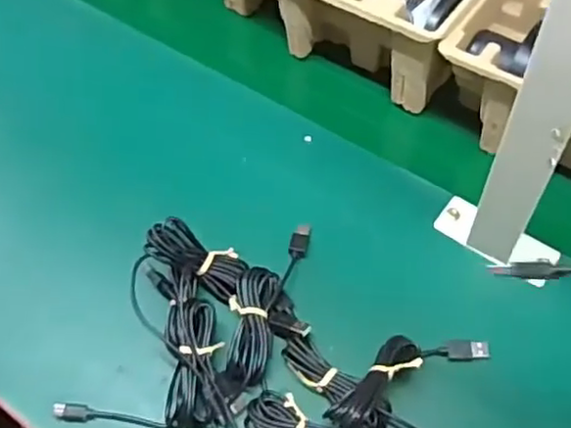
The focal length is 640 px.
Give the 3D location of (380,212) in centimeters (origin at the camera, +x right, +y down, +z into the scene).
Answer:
(8.4, -0.2, 56.2)

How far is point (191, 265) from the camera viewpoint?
503 millimetres

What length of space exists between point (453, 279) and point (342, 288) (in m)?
0.09

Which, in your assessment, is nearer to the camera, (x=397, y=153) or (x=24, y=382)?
(x=24, y=382)

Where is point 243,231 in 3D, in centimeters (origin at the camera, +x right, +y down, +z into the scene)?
(-3.6, 1.5, 56.5)

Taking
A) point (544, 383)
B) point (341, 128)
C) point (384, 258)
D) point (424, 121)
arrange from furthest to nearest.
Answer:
1. point (341, 128)
2. point (424, 121)
3. point (384, 258)
4. point (544, 383)

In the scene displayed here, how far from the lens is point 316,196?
0.58 meters

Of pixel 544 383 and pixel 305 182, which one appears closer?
pixel 544 383

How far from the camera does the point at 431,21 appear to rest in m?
0.56

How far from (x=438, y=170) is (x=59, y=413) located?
40.0 centimetres

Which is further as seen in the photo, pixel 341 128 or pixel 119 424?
pixel 341 128

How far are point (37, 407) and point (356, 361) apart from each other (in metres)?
0.23

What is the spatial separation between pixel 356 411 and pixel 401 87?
31.4 centimetres

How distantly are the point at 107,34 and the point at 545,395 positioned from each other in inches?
22.17

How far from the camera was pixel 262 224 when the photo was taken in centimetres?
56.8

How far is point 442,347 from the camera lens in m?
0.49

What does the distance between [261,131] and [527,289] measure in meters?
0.29

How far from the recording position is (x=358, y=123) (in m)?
0.67

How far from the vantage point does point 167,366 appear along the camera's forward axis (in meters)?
0.49

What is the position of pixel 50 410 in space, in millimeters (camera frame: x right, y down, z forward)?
(-167, 139, 475)

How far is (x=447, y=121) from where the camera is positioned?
61.9 centimetres

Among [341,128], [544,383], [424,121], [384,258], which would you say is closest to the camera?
[544,383]

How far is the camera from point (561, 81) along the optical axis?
0.36 meters
